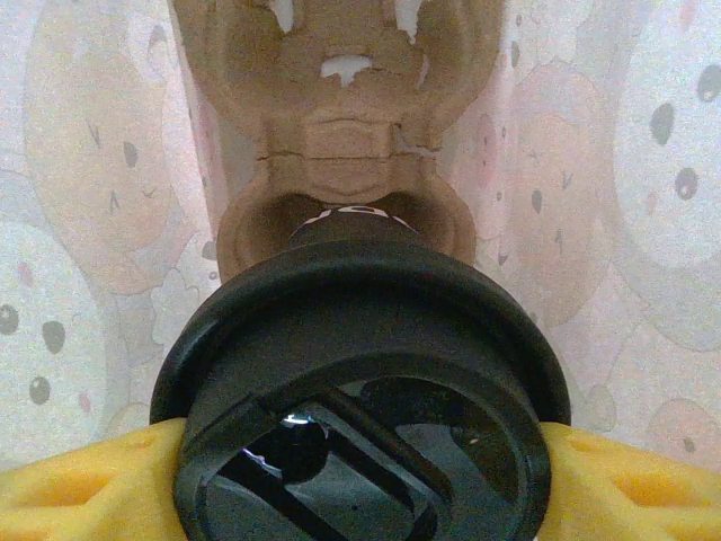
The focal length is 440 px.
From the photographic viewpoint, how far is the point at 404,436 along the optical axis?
0.07m

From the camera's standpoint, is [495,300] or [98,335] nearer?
[495,300]

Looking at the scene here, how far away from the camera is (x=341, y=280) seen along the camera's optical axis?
79 mm

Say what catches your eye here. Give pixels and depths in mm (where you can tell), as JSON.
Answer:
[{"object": "bag", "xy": [91, 225]}, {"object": "takeout coffee", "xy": [361, 373], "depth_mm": 67}, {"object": "brown pulp carrier", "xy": [339, 148], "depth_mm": 169}]

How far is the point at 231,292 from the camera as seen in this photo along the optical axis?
8.1 centimetres

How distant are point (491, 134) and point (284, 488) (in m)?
0.14

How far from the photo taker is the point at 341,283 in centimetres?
8.0

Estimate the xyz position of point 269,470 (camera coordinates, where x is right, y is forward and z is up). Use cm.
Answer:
(-1.5, 7.3, -3.2)

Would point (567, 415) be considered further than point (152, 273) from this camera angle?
No

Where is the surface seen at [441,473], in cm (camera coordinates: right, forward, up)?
(1.4, 7.6, -3.4)

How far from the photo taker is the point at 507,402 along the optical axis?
7.2cm

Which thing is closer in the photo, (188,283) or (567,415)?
(567,415)

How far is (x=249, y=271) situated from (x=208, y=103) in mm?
103

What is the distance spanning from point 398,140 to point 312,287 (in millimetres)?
110

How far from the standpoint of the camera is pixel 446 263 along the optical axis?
0.08 meters

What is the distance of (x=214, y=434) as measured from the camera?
0.225ft

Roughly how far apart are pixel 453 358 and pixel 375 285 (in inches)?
0.77

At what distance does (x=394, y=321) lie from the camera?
7.4 centimetres
